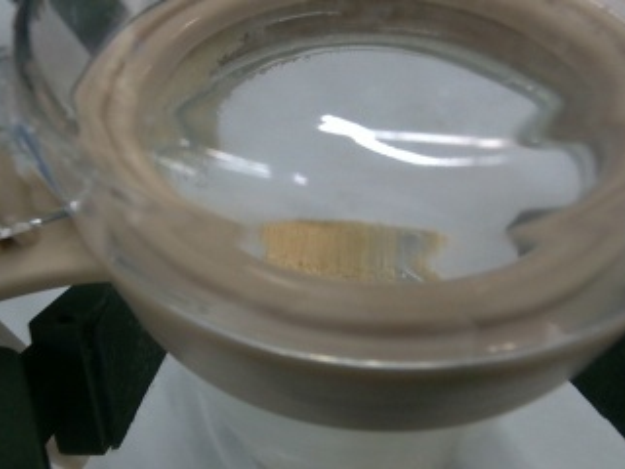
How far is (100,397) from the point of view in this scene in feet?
0.216

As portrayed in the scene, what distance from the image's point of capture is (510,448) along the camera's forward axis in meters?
0.112

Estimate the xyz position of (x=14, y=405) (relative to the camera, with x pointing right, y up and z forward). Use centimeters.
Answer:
(-3.8, -2.2, 5.4)

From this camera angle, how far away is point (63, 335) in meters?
0.062

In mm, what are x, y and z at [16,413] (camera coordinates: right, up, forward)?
(-37, -22, 53)

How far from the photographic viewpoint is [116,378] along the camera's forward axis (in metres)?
0.068

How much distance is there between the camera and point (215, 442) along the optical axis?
0.107 meters

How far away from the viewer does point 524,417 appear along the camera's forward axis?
0.119m

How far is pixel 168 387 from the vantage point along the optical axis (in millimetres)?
121

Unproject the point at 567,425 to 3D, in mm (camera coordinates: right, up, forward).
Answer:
(74, -55, 121)

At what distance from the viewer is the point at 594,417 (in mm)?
120

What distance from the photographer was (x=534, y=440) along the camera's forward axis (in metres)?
0.123
